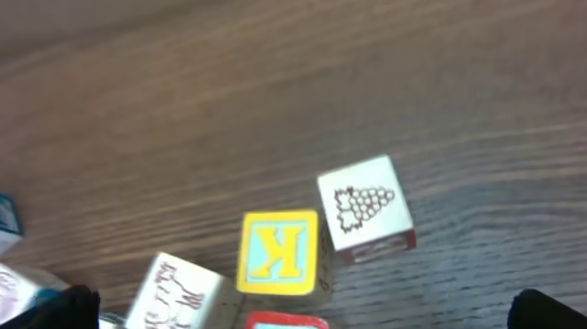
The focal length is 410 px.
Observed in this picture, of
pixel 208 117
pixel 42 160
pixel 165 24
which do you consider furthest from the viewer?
pixel 165 24

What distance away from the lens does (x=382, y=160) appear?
15.7 centimetres

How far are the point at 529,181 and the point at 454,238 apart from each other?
4.0 cm

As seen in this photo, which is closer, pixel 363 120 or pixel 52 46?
pixel 363 120

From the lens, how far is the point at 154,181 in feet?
0.718

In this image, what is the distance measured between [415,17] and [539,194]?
0.113 meters

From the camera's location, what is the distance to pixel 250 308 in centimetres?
17.7

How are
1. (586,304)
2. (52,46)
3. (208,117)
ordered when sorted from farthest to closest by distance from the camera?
(52,46), (208,117), (586,304)

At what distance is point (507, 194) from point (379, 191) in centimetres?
5.9

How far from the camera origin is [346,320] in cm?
16.4

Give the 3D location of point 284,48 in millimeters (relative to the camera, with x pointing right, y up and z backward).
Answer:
(-5, 66, -233)

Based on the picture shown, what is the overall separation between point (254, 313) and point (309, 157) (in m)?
0.081

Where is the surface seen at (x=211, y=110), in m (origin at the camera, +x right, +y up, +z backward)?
(-0.045, 0.030, -0.228)

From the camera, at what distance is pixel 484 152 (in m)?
0.177

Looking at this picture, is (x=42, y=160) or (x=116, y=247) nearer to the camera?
(x=116, y=247)

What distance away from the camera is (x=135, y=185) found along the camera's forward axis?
0.221 meters

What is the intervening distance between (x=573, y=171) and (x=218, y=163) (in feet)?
0.530

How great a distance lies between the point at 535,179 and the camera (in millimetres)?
166

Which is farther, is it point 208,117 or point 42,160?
point 42,160

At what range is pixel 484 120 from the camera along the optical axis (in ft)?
0.599

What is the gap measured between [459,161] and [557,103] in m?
0.052

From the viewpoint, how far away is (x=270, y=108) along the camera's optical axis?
21.8 centimetres

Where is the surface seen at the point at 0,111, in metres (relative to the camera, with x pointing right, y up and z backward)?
(-0.190, 0.034, -0.276)
